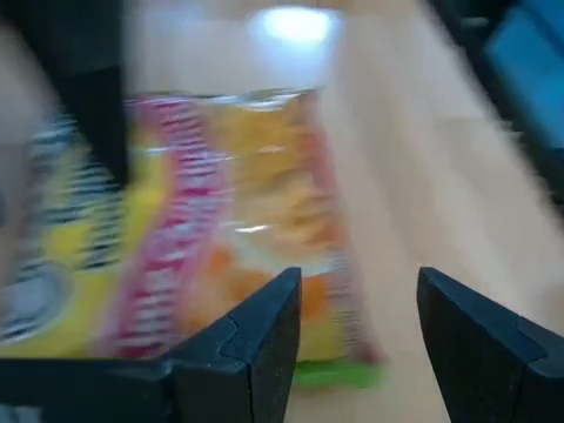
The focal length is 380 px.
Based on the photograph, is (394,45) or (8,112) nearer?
(8,112)

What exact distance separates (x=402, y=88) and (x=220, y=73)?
0.109 m

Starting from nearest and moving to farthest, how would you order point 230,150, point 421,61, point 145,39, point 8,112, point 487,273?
point 230,150, point 487,273, point 8,112, point 145,39, point 421,61

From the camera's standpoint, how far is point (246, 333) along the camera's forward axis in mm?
68

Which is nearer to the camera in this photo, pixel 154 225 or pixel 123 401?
pixel 123 401

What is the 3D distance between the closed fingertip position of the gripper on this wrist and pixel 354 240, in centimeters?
6.1

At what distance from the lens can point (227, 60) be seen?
0.731 feet

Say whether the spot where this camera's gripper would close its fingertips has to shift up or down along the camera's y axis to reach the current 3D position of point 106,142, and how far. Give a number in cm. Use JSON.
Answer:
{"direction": "up", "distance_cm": 4.1}

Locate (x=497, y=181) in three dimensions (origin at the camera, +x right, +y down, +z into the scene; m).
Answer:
(0.118, -0.016, 0.197)

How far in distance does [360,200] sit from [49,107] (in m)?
0.151

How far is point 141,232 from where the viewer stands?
0.120m

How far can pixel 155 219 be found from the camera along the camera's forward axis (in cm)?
12.2

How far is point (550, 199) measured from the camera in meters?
0.195

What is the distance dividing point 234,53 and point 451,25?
17.4 centimetres

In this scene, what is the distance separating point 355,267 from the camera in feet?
0.524

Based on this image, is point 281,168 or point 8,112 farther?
point 8,112

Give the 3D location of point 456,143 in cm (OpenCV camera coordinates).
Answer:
(10.0, -3.9, 20.9)

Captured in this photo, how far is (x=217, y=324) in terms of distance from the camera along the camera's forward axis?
7.2 cm

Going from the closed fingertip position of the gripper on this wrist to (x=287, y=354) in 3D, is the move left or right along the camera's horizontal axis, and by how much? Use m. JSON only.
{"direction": "left", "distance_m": 0.021}

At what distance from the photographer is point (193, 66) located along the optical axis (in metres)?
0.217

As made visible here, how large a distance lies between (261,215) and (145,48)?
146 millimetres

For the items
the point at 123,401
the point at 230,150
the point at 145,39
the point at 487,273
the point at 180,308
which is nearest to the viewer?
the point at 123,401

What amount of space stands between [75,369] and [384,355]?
0.411 feet

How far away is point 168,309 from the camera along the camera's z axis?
11.0 centimetres

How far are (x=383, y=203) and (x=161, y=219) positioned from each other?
10.4 centimetres

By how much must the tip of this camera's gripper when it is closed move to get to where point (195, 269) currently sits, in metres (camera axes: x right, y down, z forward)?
(-0.047, -0.003, 0.007)

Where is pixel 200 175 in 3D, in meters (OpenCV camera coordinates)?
(-0.027, -0.012, 0.131)
